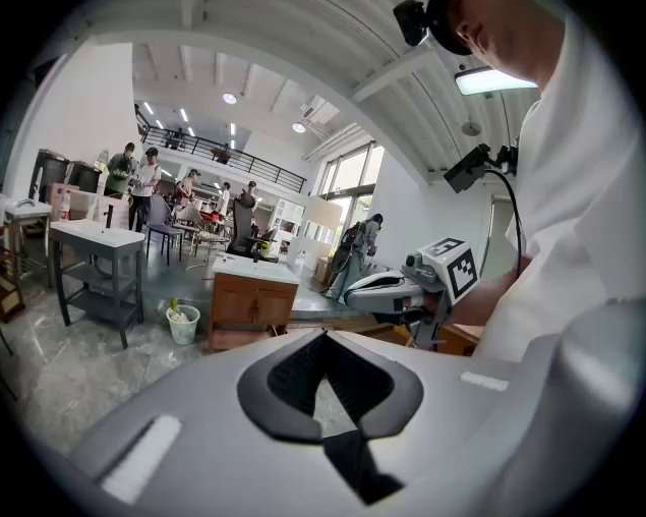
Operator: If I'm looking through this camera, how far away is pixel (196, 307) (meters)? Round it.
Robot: 1.14
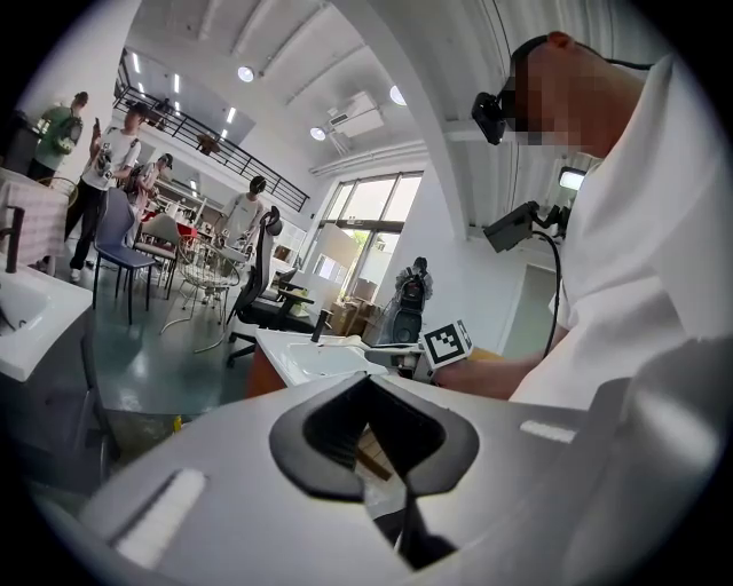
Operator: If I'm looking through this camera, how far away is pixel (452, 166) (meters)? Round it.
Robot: 1.49
